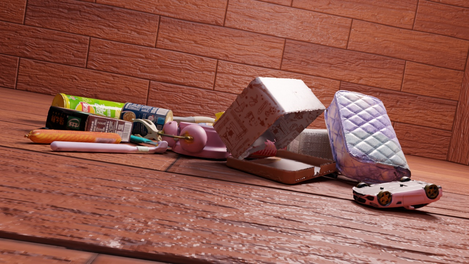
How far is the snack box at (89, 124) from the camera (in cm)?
62.1
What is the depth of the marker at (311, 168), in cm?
66.1
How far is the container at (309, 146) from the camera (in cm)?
74.4
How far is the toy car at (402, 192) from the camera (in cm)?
45.6
